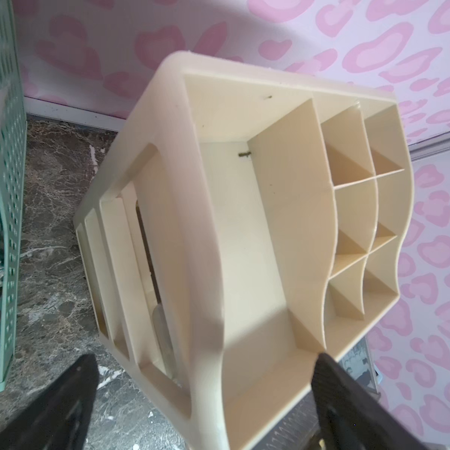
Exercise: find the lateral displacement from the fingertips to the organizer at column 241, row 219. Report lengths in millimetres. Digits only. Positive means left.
-24
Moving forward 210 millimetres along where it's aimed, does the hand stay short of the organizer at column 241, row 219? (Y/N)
N
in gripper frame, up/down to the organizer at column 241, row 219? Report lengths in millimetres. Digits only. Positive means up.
16
